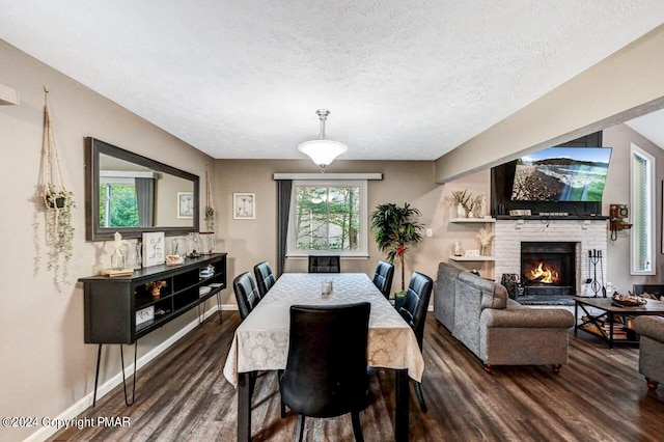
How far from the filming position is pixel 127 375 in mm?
2830

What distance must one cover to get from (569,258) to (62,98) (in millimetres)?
6811

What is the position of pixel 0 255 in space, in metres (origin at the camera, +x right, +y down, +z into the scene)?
(-1.93, 0.20, 1.76)

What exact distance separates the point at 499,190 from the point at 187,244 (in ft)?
15.9

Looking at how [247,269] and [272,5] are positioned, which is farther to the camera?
[247,269]

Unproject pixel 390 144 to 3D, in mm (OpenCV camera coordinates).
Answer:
(773, -1006, 3996)

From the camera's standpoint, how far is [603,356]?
3.29 metres

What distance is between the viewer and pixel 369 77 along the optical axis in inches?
83.5

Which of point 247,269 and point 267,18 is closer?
point 267,18

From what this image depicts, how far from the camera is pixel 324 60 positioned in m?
1.90

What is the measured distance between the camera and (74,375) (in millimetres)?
2266

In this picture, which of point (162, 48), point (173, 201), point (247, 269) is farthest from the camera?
point (247, 269)

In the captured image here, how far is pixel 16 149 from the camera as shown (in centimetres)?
186

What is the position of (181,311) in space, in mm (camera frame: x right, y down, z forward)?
(-1500, 902, 3012)

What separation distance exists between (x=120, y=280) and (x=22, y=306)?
52cm

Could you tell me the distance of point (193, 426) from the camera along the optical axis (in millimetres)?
2133

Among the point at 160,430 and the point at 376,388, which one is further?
the point at 376,388

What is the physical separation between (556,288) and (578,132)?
4001 millimetres

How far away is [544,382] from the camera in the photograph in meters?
2.77

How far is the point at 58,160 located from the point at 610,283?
7.37 metres

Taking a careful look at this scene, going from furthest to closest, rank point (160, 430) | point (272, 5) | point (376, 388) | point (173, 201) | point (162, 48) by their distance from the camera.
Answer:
point (173, 201), point (376, 388), point (160, 430), point (162, 48), point (272, 5)

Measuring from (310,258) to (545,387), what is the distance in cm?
289

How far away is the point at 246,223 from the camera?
5004 millimetres
